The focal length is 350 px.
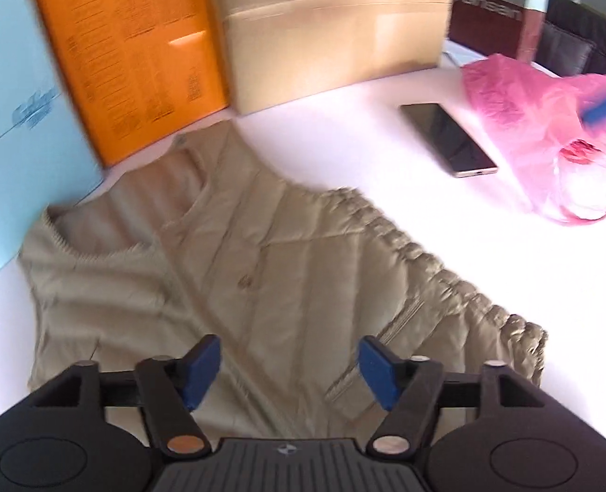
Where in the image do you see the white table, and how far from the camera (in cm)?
(358,141), 42.4 cm

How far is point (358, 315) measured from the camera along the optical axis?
25.7cm

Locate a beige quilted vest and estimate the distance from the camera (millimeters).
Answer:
(269, 258), 292 millimeters

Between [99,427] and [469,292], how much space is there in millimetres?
267

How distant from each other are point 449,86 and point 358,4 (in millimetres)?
218

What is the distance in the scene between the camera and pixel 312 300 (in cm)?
26.8

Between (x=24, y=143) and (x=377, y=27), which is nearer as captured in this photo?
(x=24, y=143)

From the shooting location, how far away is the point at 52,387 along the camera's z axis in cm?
7.0

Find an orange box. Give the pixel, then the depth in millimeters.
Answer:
[133,62], 362 millimeters

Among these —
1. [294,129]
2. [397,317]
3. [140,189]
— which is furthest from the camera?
[294,129]

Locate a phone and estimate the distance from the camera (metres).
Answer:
(449, 139), 0.412 metres

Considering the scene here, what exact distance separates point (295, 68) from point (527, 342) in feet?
1.443

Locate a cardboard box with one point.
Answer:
(329, 24)

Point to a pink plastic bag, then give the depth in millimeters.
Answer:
(545,127), 304 millimeters

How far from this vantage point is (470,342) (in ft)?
0.775

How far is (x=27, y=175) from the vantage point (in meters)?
0.316

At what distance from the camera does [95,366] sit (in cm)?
8.4

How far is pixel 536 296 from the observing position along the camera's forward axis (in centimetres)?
27.4

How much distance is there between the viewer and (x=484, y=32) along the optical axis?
61.3 centimetres

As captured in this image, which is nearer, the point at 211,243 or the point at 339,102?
the point at 211,243

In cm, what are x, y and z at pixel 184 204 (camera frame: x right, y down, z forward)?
(-11.9, -4.2, 33.9)

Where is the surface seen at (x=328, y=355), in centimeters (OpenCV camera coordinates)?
(1.9, 7.8, 24.2)

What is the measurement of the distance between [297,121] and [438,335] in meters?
0.339
